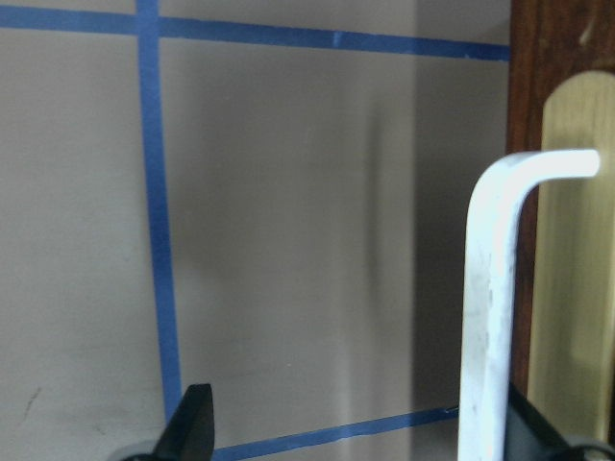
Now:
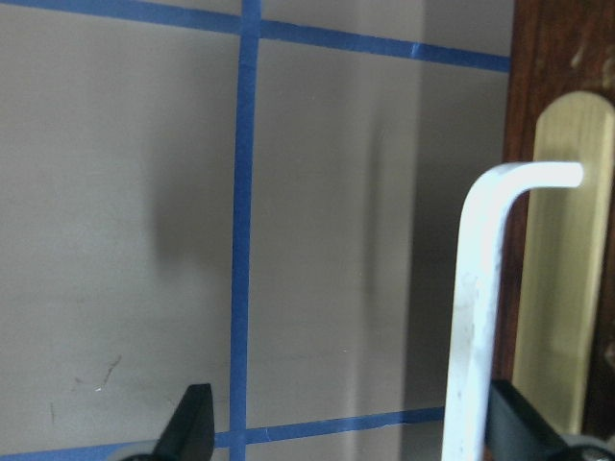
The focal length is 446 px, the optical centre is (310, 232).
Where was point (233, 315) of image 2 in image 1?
[159, 336]
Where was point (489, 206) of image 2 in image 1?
moved
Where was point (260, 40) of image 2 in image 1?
[161, 39]
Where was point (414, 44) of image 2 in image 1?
[336, 31]
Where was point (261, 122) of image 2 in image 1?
[171, 128]
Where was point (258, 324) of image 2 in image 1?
[188, 343]
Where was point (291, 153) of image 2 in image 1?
[208, 158]
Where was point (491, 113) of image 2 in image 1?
[428, 99]
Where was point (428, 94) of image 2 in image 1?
[356, 84]
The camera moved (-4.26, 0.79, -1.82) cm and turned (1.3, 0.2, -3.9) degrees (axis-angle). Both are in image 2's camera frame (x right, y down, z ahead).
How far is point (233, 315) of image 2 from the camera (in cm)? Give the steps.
Match in image 1: (159, 336)
Lens distortion: small
With the camera's turn undone = (159, 336) rotated by (-1.3, -0.2, 3.9) degrees = (149, 336)
Shift in x = 149 − 233 = -84 px
Pixels from centre = 149 − 310 = -161 px
Depth = (focal length × move right − pixels from centre × move ahead) / shift = (446 × (-4.26) − (-161) × (-1.82)) / (-84) = (-1899.96 − 293.02) / (-84) = -2192.98 / (-84) = 26.1 cm
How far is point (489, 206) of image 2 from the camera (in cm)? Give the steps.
Match in image 1: it moved, so can't triangulate
Estimated depth ≈ 12.9 cm
